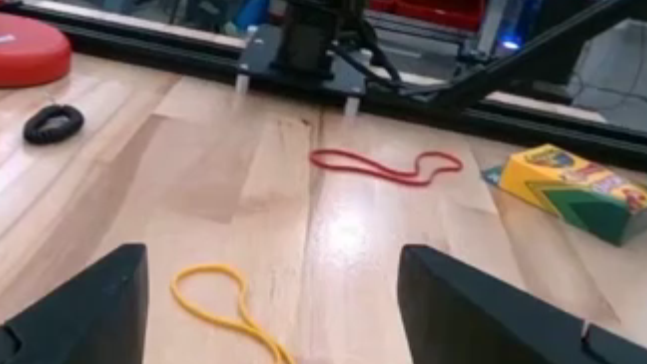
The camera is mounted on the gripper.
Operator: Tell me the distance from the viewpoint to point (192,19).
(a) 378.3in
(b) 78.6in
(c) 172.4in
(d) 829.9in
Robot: (b) 78.6in
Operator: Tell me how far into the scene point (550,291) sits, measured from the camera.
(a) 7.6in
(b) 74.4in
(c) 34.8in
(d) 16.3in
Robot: (d) 16.3in
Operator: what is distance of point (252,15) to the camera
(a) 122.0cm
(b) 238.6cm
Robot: (b) 238.6cm
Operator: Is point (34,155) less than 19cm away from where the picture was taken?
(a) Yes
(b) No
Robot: (b) No
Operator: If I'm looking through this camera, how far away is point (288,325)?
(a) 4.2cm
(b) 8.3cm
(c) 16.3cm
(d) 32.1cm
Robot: (d) 32.1cm
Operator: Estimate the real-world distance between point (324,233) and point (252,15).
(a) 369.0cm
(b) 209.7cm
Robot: (b) 209.7cm
